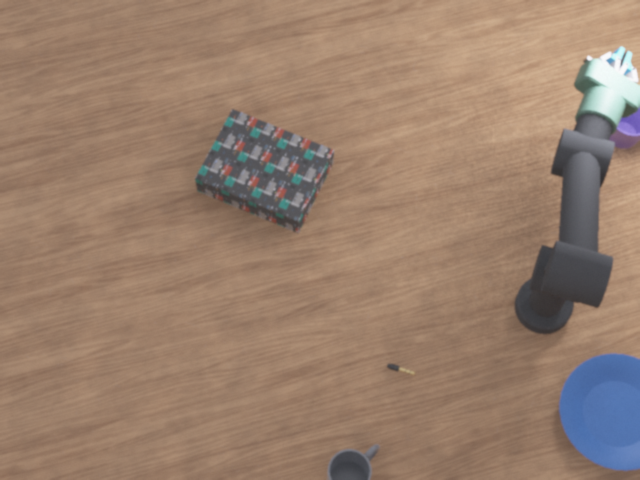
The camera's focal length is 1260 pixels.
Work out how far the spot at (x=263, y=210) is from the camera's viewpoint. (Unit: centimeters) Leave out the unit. 233
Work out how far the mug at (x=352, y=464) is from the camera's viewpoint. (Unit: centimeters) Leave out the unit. 219
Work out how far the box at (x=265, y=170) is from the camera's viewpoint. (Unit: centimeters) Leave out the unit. 235
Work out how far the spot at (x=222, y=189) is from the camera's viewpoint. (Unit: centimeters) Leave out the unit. 233
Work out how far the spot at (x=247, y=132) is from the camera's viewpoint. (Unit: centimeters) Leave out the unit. 238
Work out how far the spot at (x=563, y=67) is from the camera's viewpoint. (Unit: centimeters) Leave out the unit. 250
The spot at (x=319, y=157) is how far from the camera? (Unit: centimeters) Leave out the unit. 236
